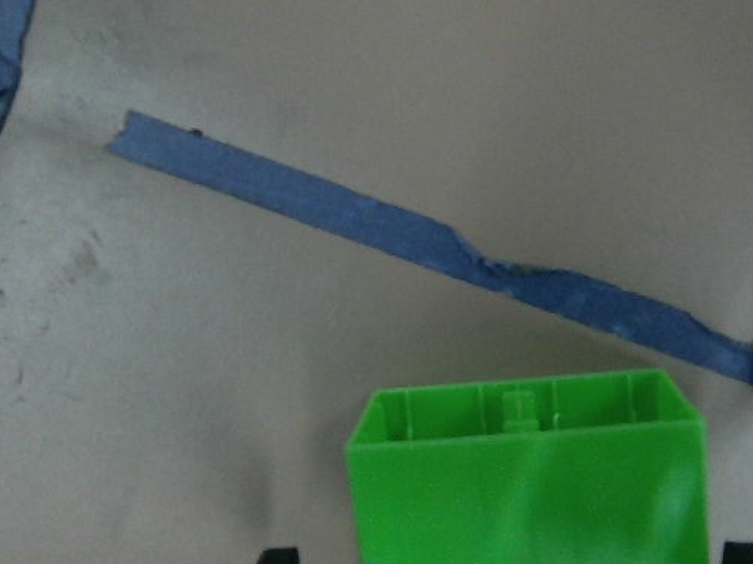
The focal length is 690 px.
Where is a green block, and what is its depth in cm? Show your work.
Location: (520, 502)
Opposite edges: (359, 527), (705, 518)
Size in the image = sqrt((705 - 359)^2 + (527 - 518)^2) = 346 px
Actual size ≈ 6.1 cm
Depth = focal length * actual size / size in the image = 690 * 6.1 / 346 = 12.2 cm
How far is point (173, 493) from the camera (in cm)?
15.9
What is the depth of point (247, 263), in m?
0.148
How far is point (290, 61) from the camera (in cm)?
14.0
